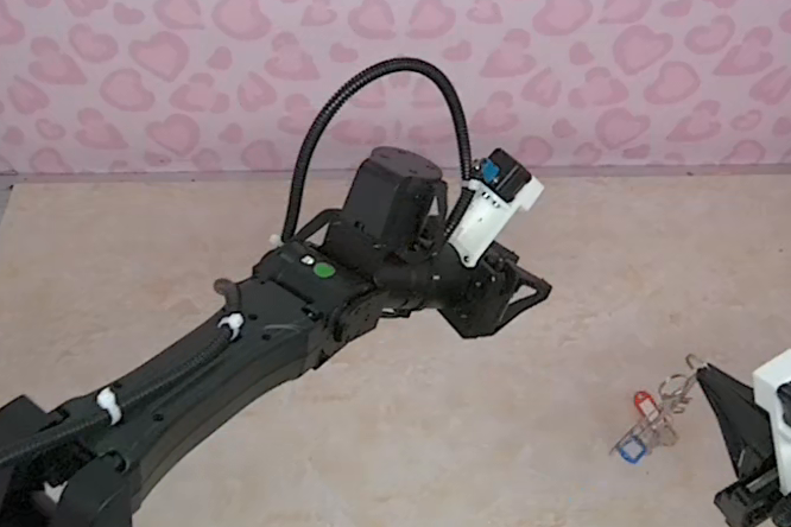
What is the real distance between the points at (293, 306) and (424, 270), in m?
0.147
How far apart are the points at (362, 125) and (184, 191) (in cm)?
26.1
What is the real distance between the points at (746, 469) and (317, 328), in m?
0.309
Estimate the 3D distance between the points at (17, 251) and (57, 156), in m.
0.148
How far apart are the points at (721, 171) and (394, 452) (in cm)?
64.3
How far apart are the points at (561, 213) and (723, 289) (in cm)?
22.4
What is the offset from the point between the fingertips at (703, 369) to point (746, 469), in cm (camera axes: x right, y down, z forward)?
1.3, 6.3, -4.3
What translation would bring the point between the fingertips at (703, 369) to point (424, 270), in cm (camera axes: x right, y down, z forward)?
-20.0, -7.2, 5.5
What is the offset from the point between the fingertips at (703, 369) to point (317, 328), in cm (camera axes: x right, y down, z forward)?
-28.0, -3.5, -5.6
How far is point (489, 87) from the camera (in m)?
1.154
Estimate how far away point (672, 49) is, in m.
1.110
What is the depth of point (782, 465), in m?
0.549
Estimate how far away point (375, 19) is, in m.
1.076
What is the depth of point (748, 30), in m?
1.089
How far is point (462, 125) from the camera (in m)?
0.689
